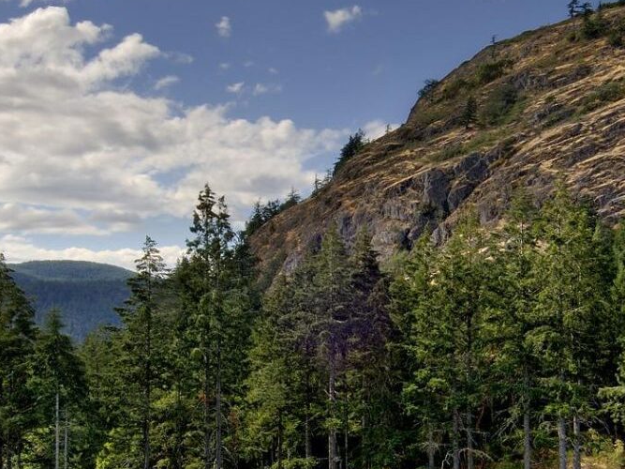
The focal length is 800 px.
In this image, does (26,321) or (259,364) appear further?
(259,364)

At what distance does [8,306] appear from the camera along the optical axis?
3389cm

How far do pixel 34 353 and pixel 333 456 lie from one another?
1566 cm

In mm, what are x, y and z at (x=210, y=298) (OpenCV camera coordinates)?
(-4390, 2943, 34458)

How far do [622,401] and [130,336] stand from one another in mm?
31836

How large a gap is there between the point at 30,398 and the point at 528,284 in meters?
22.7

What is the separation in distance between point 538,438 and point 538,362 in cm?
363

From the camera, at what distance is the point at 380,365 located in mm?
42790

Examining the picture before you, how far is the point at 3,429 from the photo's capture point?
3254 cm

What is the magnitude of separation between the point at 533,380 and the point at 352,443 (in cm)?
2274

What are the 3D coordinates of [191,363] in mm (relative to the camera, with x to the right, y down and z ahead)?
(-5291, 5816, 34705)

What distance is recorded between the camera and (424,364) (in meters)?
39.9

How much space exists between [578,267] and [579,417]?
7.01 metres

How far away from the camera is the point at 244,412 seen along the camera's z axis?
44.6m

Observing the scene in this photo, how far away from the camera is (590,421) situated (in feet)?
123

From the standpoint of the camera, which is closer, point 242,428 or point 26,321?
point 26,321

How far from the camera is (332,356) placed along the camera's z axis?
42852 millimetres

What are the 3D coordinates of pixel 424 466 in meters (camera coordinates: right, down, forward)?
(7.42, 15.54, 51.12)

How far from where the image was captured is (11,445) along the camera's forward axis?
35.1m

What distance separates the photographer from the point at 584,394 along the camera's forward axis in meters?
34.9
